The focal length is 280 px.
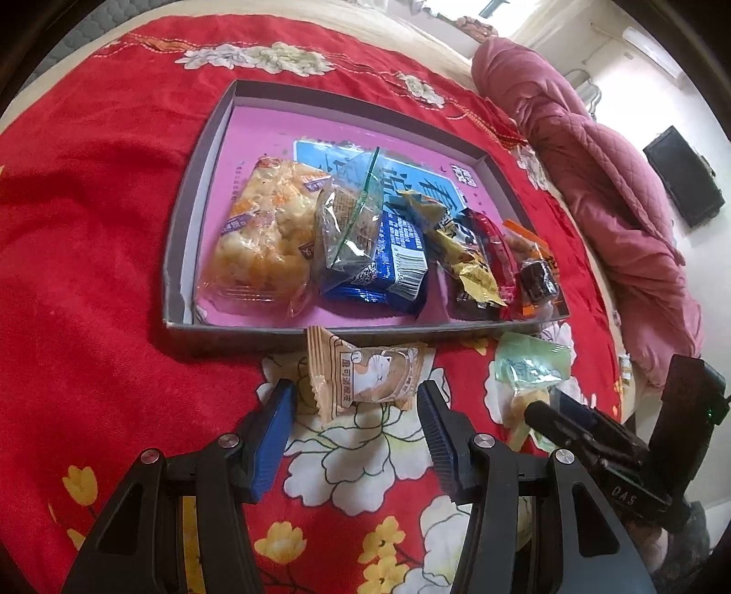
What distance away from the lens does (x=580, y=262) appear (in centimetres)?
36.5

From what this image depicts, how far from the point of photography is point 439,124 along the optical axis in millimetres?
320

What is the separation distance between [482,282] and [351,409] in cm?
9.9

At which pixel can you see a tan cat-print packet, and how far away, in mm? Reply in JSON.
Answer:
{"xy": [365, 374], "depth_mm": 107}

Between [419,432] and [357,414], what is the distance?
0.132 feet

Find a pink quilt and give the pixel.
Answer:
(607,192)

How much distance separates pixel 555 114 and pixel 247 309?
849 millimetres

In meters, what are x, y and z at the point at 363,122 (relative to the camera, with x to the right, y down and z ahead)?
(0.004, -0.190, 0.234)

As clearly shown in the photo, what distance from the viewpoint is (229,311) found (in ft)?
0.399

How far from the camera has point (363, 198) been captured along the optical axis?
99 millimetres

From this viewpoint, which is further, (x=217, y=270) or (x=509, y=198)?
(x=509, y=198)

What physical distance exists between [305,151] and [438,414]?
0.204 m

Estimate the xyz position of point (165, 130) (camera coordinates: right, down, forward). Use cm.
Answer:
(-14.3, -13.3, 13.7)

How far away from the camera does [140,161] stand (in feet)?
0.394

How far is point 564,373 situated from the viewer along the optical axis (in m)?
0.189

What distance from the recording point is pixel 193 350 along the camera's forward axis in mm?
106

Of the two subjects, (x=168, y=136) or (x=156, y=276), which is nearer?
(x=156, y=276)

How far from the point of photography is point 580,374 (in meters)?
0.231

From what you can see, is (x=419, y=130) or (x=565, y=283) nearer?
(x=419, y=130)
